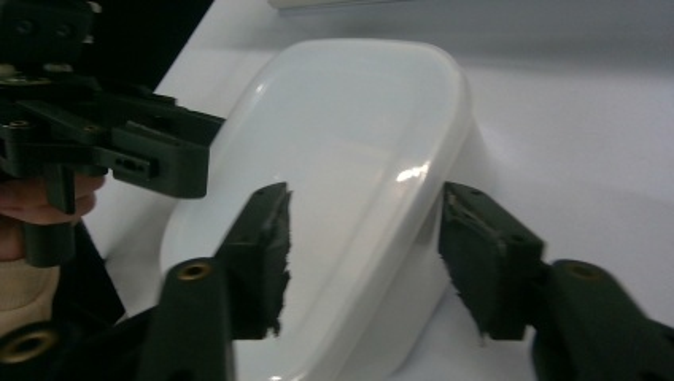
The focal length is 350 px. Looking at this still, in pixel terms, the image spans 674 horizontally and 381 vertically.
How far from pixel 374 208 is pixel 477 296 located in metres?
0.031

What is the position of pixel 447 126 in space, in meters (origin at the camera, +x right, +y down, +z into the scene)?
(0.030, -0.017, 0.093)

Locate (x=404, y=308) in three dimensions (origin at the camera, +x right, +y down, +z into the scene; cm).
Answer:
(2.0, 3.6, 10.3)

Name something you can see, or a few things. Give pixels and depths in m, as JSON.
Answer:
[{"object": "lid", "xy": [350, 159], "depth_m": 0.098}]

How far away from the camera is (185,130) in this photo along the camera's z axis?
187mm

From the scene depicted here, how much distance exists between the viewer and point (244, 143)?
5.87 inches

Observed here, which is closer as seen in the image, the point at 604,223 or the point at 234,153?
the point at 604,223

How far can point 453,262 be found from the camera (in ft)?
0.277

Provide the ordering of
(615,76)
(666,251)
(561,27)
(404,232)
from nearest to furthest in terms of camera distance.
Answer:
1. (404,232)
2. (666,251)
3. (615,76)
4. (561,27)

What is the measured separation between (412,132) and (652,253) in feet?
0.290

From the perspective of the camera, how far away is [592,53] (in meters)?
0.145

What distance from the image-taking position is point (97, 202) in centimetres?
38.7

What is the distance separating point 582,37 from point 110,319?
1.186ft

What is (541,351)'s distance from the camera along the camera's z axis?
6.5 centimetres

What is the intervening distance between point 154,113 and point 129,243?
0.175 m

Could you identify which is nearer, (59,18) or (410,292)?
(410,292)

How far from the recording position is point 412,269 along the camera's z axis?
0.316 feet

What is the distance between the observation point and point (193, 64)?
0.389 metres
